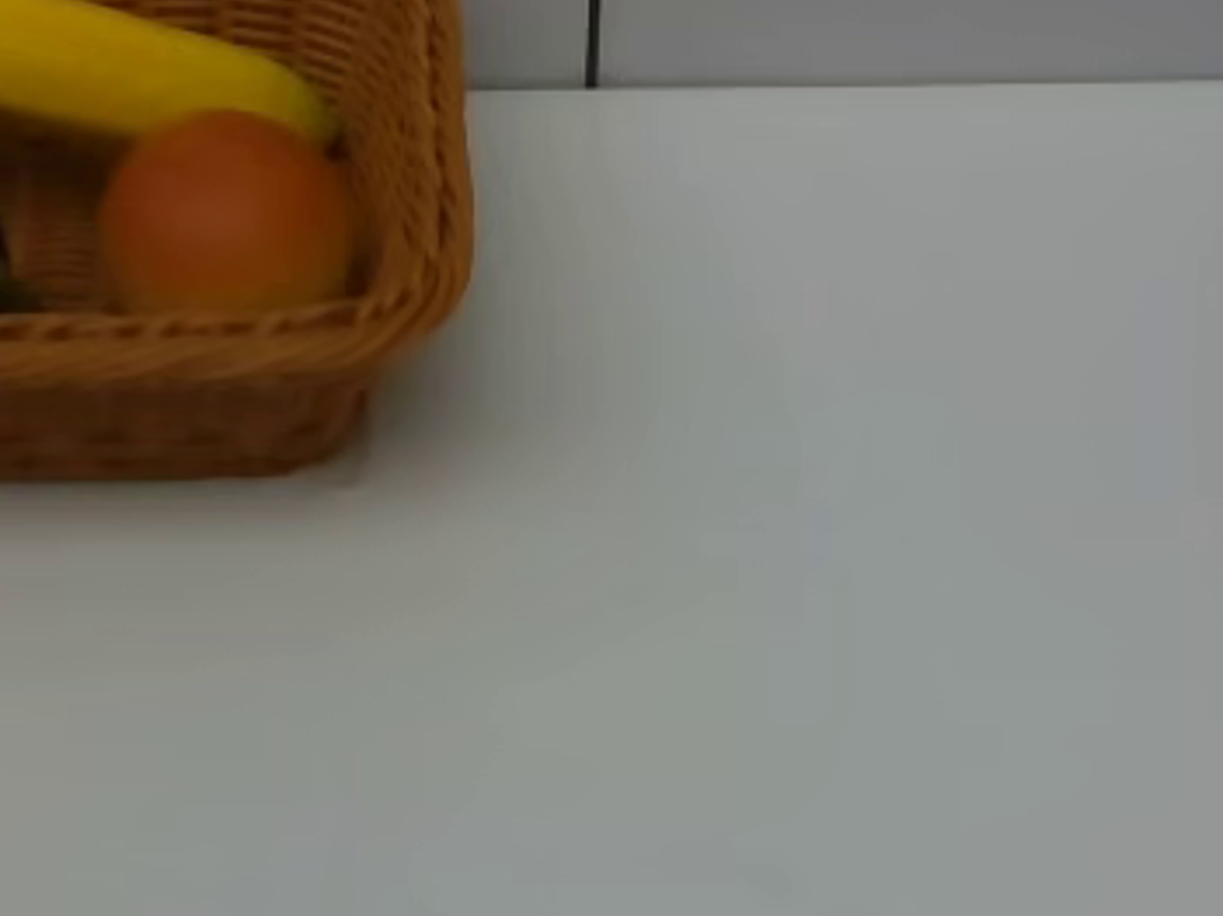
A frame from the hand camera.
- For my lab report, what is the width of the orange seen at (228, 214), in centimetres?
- 6.3 cm.
